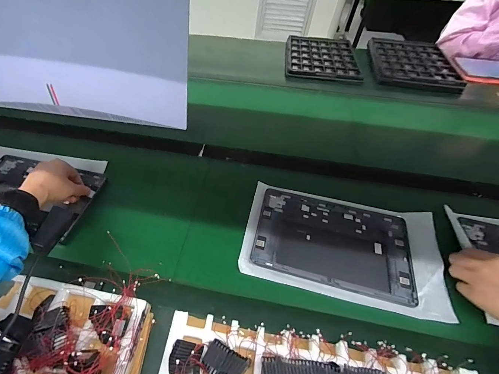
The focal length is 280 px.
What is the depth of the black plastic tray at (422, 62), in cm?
88.8
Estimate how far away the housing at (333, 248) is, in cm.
48.4
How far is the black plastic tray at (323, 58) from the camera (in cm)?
94.9
